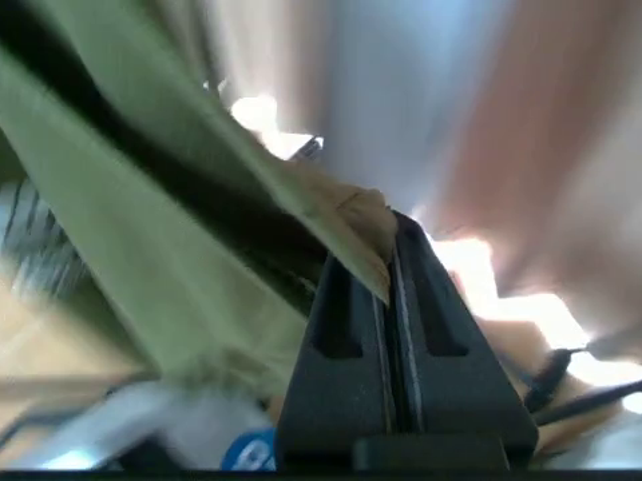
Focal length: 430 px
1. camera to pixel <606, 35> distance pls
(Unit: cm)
39.7
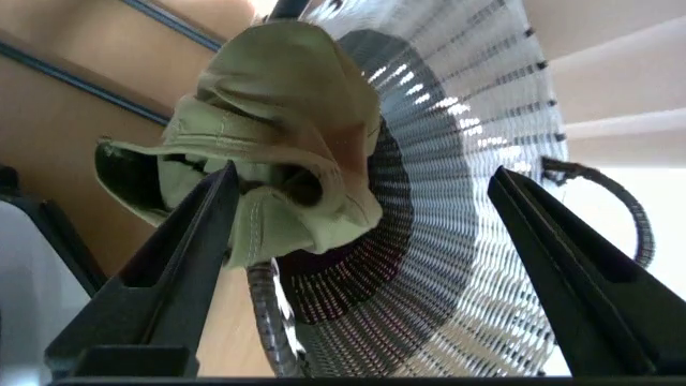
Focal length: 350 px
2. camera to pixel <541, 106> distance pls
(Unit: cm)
32.5
